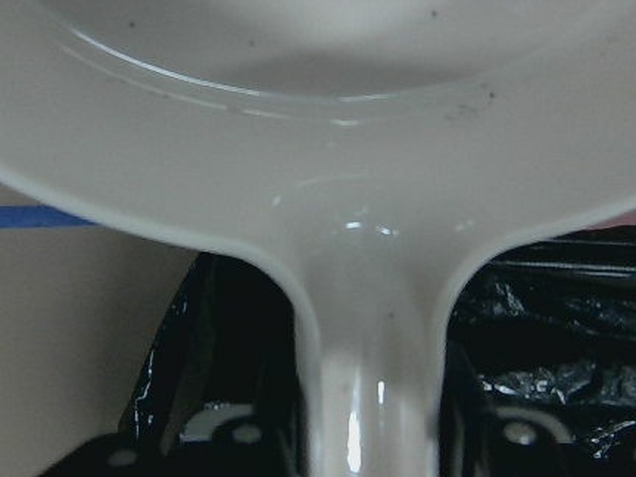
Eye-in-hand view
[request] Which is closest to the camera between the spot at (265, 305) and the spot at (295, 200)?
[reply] The spot at (295, 200) is closer.
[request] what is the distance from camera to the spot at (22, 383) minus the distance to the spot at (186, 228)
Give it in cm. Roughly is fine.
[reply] by 17 centimeters
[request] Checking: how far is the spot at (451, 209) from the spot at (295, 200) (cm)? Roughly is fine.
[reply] About 3 centimeters, straight-line.
